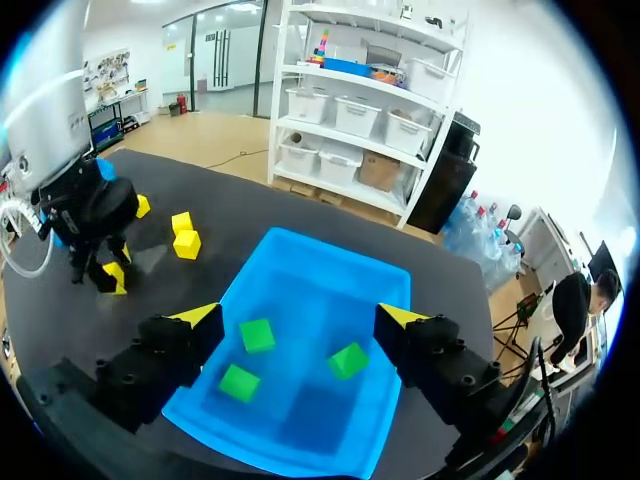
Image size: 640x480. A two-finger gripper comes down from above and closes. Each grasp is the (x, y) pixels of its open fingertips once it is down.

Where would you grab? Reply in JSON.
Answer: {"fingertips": [[220, 371], [266, 397]]}

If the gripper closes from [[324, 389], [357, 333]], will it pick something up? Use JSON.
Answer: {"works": true}

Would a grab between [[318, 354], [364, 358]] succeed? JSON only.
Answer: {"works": false, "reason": "blocked"}

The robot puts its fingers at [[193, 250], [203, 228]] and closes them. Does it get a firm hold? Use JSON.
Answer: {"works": false, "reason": "finger_hits_object"}

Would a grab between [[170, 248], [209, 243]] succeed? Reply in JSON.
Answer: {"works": true}

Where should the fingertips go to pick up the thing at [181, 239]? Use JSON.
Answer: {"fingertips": [[179, 262], [199, 234]]}

